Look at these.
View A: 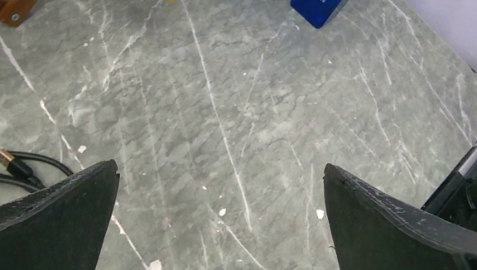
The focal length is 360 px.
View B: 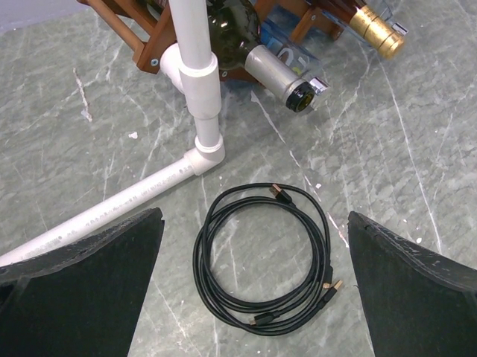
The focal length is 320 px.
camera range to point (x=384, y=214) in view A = 92 millimetres
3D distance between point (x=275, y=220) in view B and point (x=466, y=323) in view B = 342 millimetres
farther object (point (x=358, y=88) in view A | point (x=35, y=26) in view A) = Point (x=358, y=88) in view A
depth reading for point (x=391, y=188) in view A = 425 millimetres
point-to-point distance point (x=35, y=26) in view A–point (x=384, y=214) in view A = 394 millimetres
